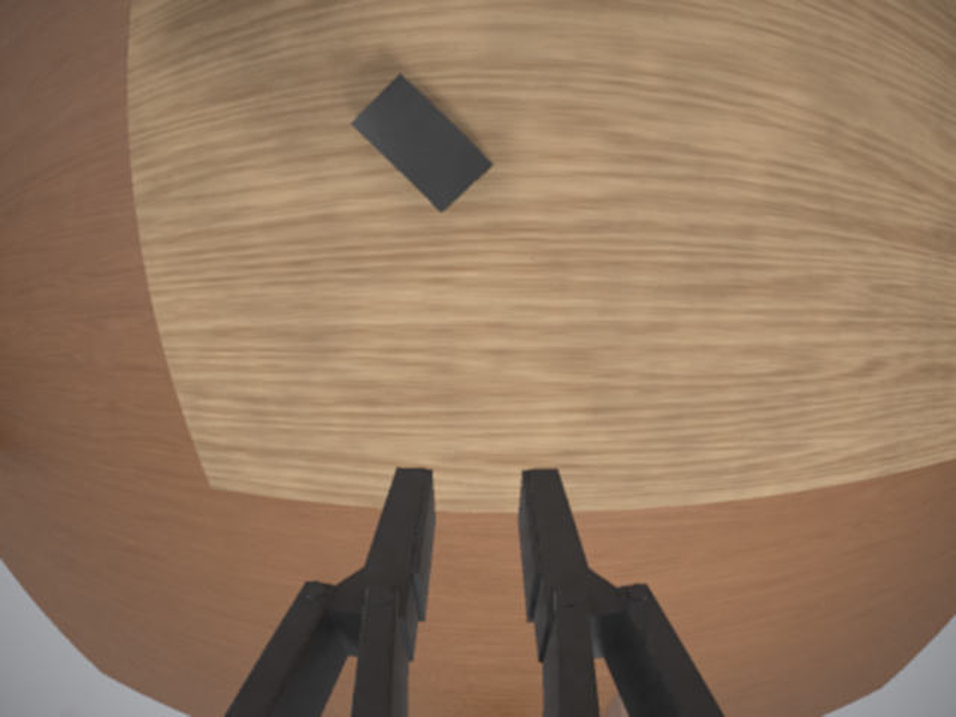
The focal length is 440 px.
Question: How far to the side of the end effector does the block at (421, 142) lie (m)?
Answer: left 0.025 metres

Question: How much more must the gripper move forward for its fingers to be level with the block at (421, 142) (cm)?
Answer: 9.5 centimetres

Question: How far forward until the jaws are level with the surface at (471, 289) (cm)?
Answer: 11.5 centimetres

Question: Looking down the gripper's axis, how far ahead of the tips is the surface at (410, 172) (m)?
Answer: 0.096 metres

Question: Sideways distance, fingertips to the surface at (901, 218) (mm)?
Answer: right 279 millimetres

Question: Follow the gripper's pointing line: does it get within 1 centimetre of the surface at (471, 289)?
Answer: no

